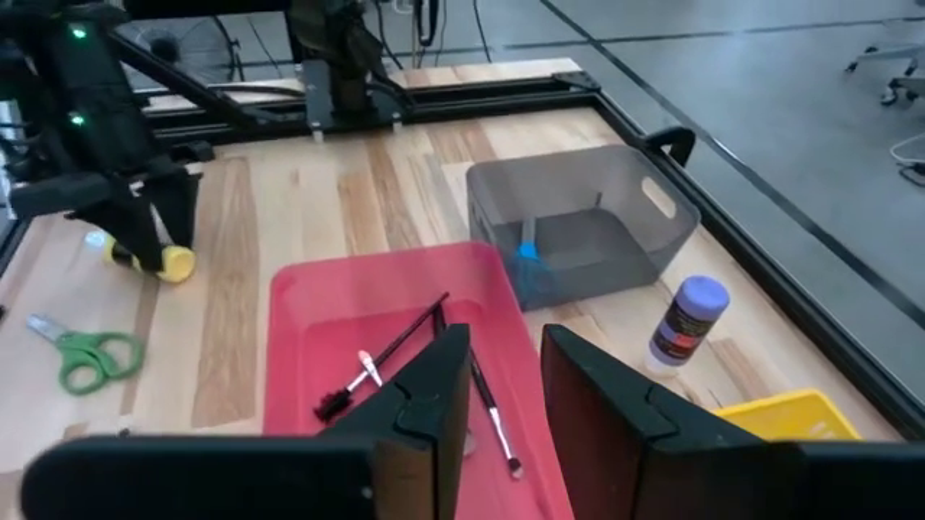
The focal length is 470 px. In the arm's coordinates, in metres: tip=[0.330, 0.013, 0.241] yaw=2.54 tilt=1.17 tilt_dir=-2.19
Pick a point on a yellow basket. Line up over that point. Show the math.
Yellow basket: pixel (795, 416)
Spot straight below the gripper: below the image
Error right in the image ≈ 0.238 m
Error up in the image ≈ 0.099 m
Image right, in the arm's axes = (cos(yaw), sin(yaw)) = (cos(2.54), sin(2.54)) = (-0.824, 0.566)
Image up, in the arm's axes = (-sin(yaw), cos(yaw)) = (-0.566, -0.824)
Move = error right × image right + error up × image up = 0.238 × (-0.824, 0.566) + 0.099 × (-0.566, -0.824) = (-0.252, 0.053) m
Target = tip + move = (0.330, 0.013) + (-0.252, 0.053) = (0.078, 0.066) m
Distance to move = √((-0.252)² + 0.053²) = 0.258 m
Lined up to begin with (within 0.02 m)? 0.258 ≥ 0.02, so no
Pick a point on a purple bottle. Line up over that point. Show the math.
Purple bottle: pixel (701, 298)
Spot straight below the gripper: below the image
Error right in the image ≈ 0.167 m
Error up in the image ≈ 0.157 m
Image right, in the arm's axes = (cos(yaw), sin(yaw)) = (cos(2.54), sin(2.54)) = (-0.824, 0.566)
Image up, in the arm's axes = (-sin(yaw), cos(yaw)) = (-0.566, -0.824)
Move = error right × image right + error up × image up = 0.167 × (-0.824, 0.566) + 0.157 × (-0.566, -0.824) = (-0.226, -0.035) m
Target = tip + move = (0.330, 0.013) + (-0.226, -0.035) = (0.104, -0.022) m
Distance to move = √((-0.226)² + (-0.035)²) = 0.229 m
Lined up to begin with (within 0.02 m)? 0.229 ≥ 0.02, so no
